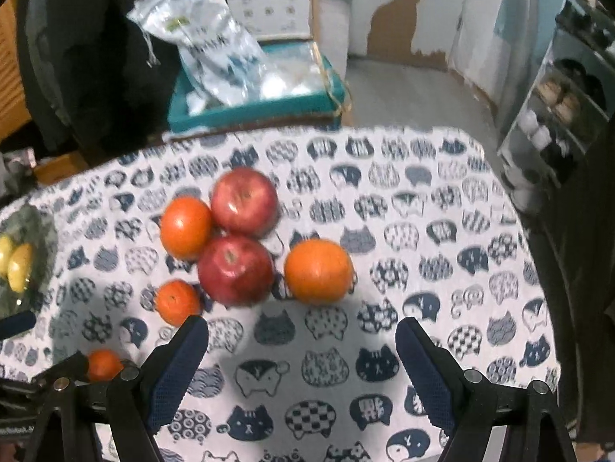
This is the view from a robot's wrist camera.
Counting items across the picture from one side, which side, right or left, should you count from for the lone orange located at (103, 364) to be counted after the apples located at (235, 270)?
right
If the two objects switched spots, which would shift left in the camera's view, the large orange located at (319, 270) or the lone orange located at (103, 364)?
the large orange
